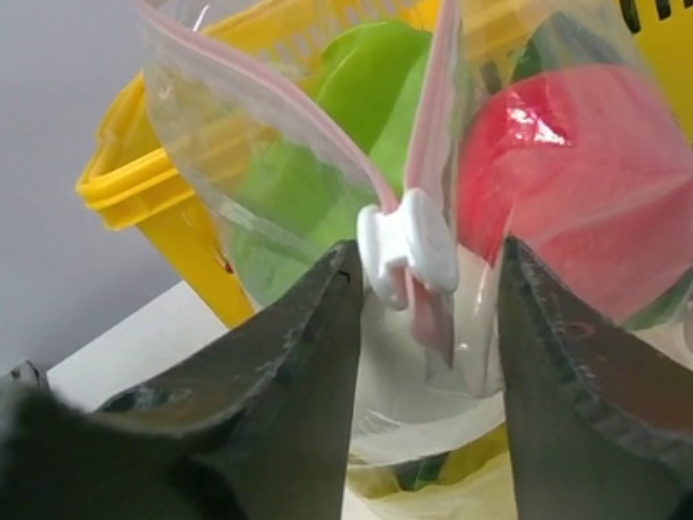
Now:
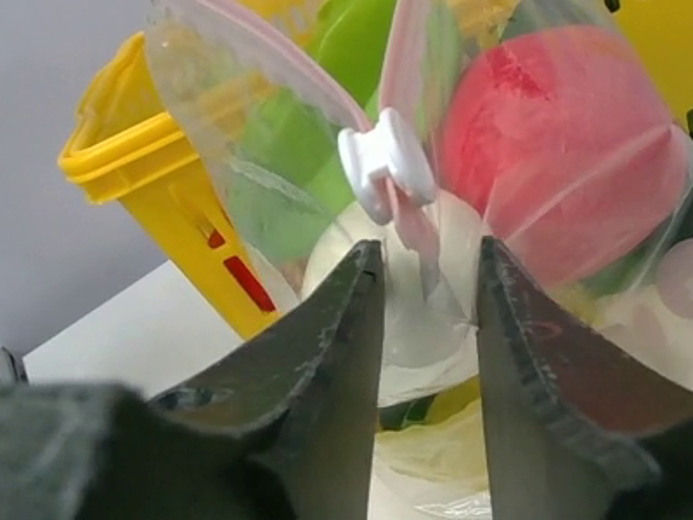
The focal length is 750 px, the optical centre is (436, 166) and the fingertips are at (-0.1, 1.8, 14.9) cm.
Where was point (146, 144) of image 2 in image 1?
[163, 171]
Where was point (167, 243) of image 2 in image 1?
[182, 267]
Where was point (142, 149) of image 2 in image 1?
[160, 176]
